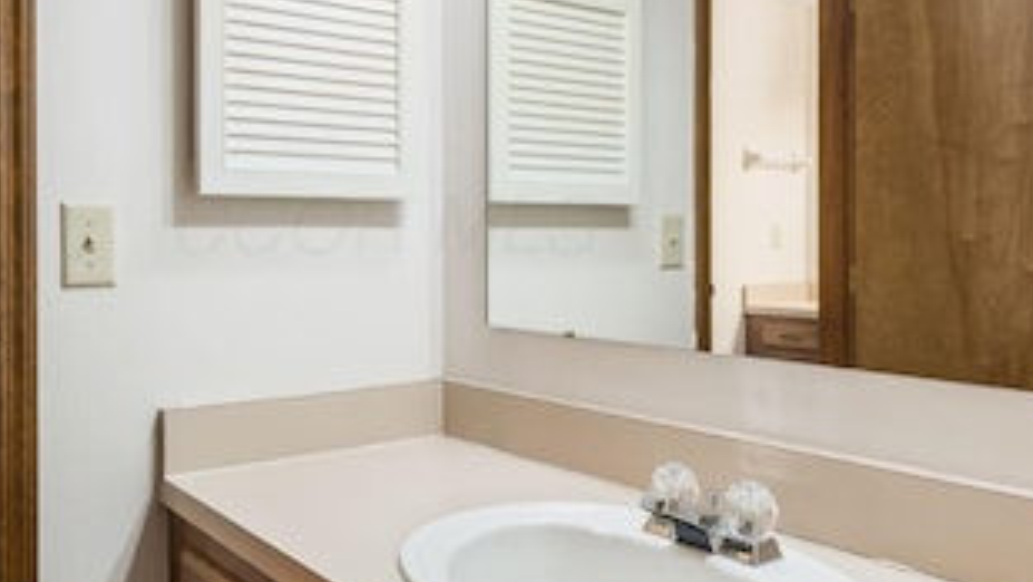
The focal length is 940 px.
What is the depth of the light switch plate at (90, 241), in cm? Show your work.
Opposite edges: (86, 204), (88, 288)
Physical size: about 11.8 cm
Size in pixels = sqrt((88 - 86)^2 + (288 - 204)^2) = 84 px
Depth = focal length * physical size / size in pixels = 940 * 11.8 / 84 = 132.0 cm
